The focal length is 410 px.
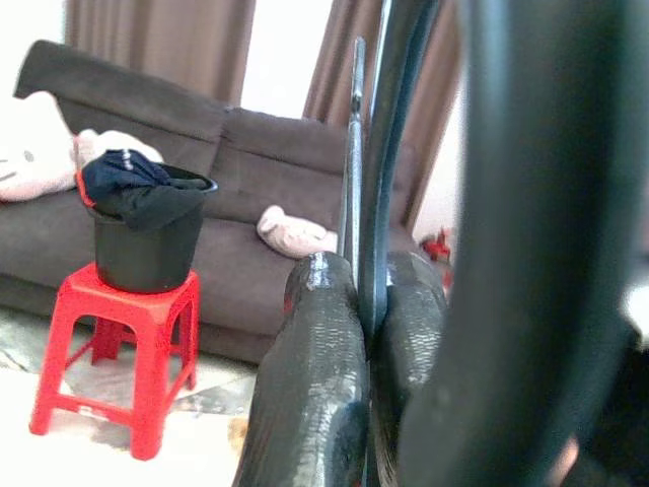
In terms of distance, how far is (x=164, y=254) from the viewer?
39.55 inches

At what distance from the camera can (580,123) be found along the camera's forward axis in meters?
0.058

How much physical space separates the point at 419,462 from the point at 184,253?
105.6cm

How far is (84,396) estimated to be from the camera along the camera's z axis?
46.01 inches

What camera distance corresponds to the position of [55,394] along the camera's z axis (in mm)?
1007

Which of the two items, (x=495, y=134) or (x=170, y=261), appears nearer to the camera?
(x=495, y=134)

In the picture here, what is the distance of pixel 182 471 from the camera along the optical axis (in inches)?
41.38

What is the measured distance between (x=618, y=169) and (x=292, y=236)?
1416 millimetres

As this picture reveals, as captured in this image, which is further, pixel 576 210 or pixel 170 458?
pixel 170 458

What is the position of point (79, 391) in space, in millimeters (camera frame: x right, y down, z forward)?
(-713, 431, 1183)

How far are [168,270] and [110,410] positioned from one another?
375 mm

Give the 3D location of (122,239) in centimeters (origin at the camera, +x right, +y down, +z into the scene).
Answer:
(-47.9, -0.3, 96.2)

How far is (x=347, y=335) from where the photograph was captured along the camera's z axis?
6.7 cm

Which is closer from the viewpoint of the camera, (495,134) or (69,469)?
(495,134)

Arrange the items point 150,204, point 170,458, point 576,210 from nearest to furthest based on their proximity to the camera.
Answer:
point 576,210, point 150,204, point 170,458

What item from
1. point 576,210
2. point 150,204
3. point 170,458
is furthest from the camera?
point 170,458

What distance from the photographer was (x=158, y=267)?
101.1 centimetres

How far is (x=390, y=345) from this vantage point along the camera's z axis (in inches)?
2.70

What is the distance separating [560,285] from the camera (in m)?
0.061

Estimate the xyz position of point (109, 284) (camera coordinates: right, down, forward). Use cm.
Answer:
(-53.9, 10.7, 101.6)

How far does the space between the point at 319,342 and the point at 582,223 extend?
0.043 meters

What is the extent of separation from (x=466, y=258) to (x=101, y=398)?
1371 mm
